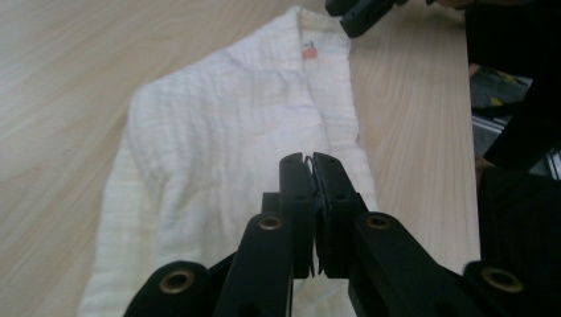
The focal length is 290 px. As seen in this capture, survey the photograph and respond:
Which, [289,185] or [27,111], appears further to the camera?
[27,111]

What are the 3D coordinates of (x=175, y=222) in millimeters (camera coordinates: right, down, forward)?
(-49, 30, 133)

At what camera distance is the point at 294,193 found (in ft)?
0.271

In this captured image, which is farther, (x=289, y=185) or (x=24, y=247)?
(x=24, y=247)

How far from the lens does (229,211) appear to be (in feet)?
0.445

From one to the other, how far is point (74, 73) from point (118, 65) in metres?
0.027

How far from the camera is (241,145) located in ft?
0.528

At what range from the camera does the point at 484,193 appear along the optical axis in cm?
25.2

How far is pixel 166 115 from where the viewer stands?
0.160 m

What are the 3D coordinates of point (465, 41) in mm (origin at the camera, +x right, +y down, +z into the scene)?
(185, -118, 286)

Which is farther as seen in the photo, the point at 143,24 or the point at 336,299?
the point at 143,24

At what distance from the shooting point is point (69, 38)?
0.677ft

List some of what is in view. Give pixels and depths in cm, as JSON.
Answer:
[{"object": "cloth", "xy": [225, 132], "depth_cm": 16.4}]

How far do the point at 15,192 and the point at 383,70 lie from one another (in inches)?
10.04

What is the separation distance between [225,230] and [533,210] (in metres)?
0.252

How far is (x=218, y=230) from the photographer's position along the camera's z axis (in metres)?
0.127

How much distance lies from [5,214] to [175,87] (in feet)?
0.337

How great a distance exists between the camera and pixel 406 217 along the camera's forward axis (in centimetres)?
16.7
